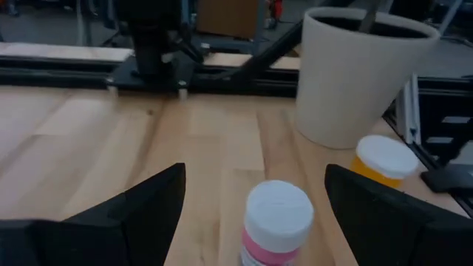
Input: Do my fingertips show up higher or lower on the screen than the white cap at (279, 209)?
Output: higher
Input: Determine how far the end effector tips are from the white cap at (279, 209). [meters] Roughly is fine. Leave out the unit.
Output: 0.04
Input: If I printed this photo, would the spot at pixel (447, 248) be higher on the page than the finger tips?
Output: no
